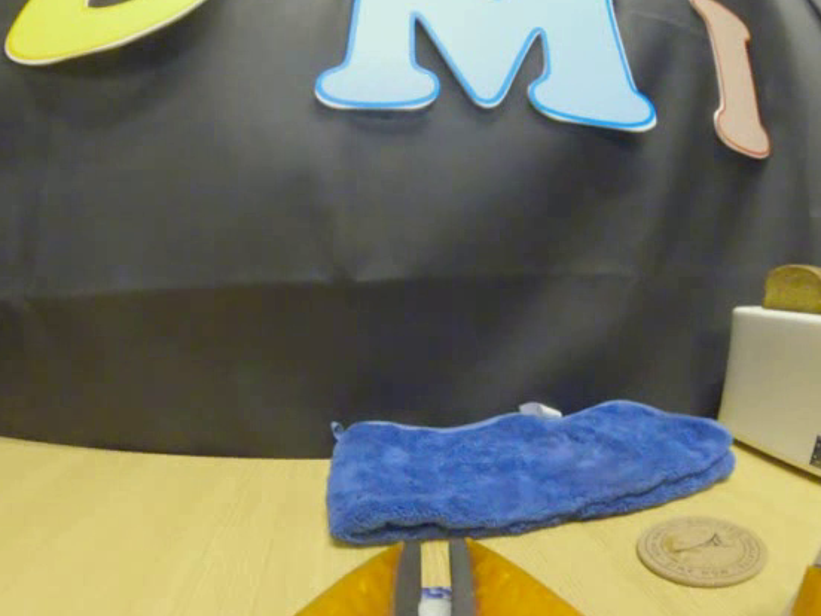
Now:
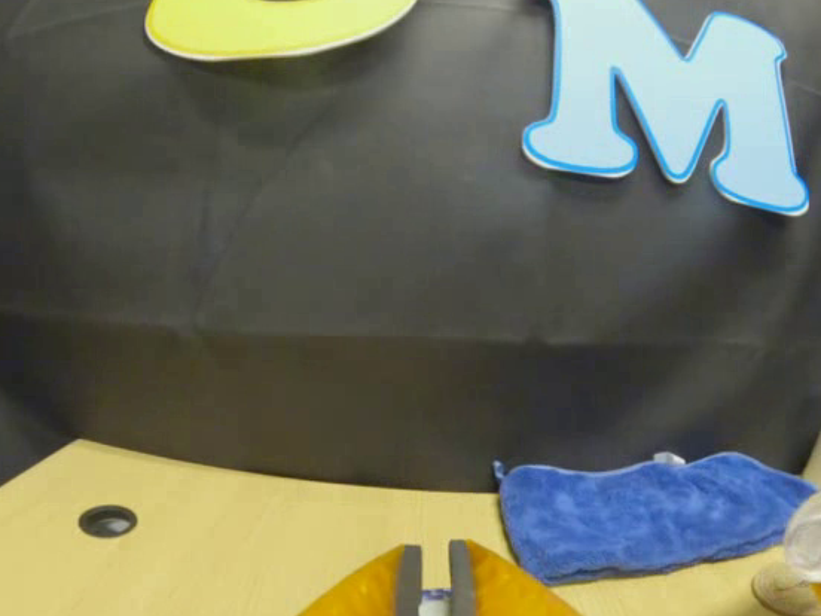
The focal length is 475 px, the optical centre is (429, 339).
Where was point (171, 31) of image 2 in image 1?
[22, 44]
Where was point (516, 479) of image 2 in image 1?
[348, 436]
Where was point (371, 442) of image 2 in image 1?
[194, 406]
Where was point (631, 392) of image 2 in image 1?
[469, 332]
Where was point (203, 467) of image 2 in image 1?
[57, 448]
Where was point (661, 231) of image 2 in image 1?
[477, 158]
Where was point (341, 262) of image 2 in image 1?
[146, 222]
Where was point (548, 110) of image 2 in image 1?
[343, 58]
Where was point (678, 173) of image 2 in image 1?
[488, 98]
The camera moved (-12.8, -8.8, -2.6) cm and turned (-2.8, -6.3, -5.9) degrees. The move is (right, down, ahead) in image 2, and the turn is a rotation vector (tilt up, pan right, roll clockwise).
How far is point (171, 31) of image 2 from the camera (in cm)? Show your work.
In image 1: (22, 44)
Lens distortion: too large to triangulate
Depth ≈ 33.6 cm
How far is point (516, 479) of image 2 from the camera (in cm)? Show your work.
In image 1: (348, 436)
Lens distortion: too large to triangulate
Depth ≈ 47.2 cm
